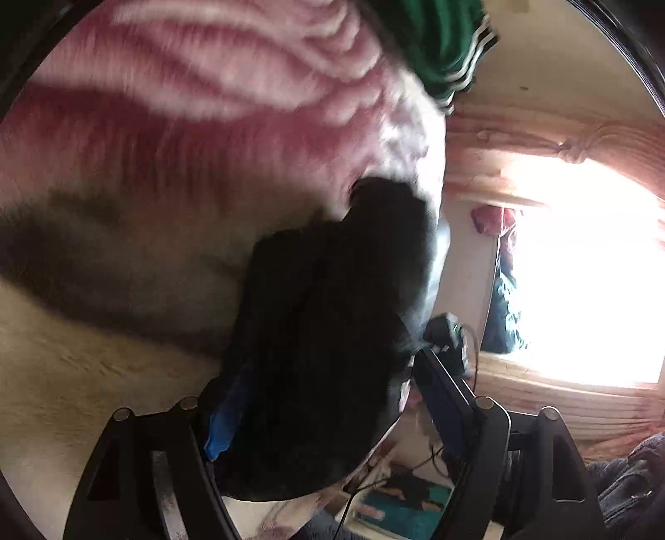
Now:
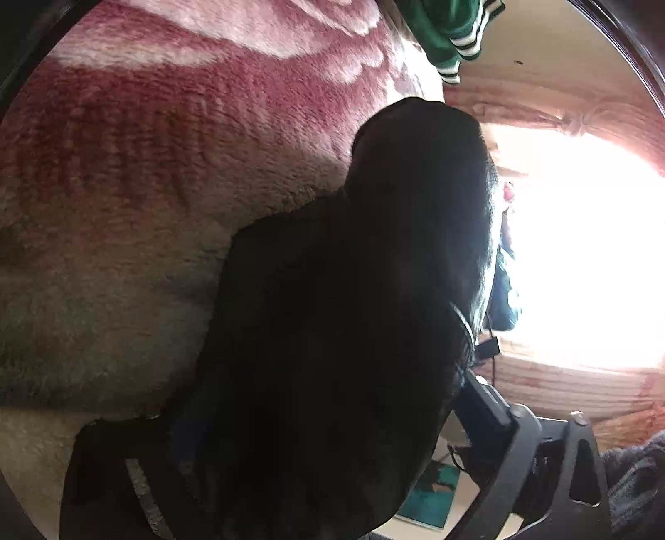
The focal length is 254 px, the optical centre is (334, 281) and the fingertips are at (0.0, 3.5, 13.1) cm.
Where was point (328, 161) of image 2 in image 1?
[323, 186]
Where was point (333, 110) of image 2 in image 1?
[328, 148]
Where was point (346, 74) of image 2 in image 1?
[340, 116]
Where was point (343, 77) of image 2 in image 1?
[338, 120]
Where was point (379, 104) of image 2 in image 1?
[369, 139]
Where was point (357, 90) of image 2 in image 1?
[350, 129]
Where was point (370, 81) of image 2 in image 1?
[364, 120]
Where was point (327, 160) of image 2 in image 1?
[322, 185]
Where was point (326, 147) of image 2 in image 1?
[322, 176]
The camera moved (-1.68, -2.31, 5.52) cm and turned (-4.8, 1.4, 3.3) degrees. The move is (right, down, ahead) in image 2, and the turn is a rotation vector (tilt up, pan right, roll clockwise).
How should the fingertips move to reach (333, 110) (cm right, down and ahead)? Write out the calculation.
Match in image 1: (328, 148)
Lens distortion: too large to triangulate
Estimated depth ≈ 14.0 cm
Right of the camera ≈ -0.1 cm
Down from the camera ≈ -11.3 cm
Offset = (right, down, depth) − fingertips = (-0.1, -11.3, 14.0) − (0.0, 3.5, 13.1) = (-0.1, -14.8, 0.9) cm
If I closed now, would that point be between the fingertips? no
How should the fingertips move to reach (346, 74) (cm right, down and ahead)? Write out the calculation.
Match in image 1: (340, 116)
Lens distortion: too large to triangulate
Estimated depth ≈ 14.3 cm
Right of the camera ≈ 0.9 cm
Down from the camera ≈ -15.6 cm
Offset = (right, down, depth) − fingertips = (0.9, -15.6, 14.3) − (0.0, 3.5, 13.1) = (0.9, -19.1, 1.2) cm
If I closed now, would that point be between the fingertips? no
